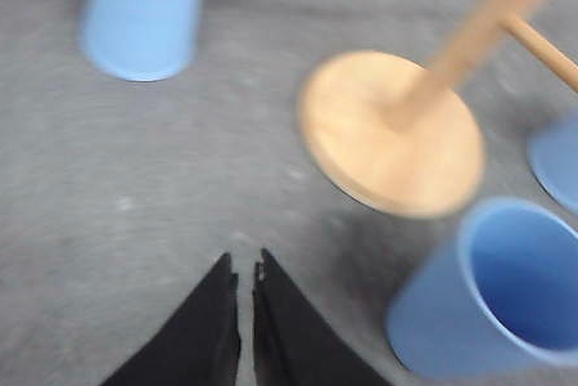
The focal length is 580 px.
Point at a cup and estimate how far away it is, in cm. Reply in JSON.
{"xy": [515, 296], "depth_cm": 34.6}
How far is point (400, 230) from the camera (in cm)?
41.9
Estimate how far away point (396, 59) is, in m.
0.50
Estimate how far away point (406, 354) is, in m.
0.35
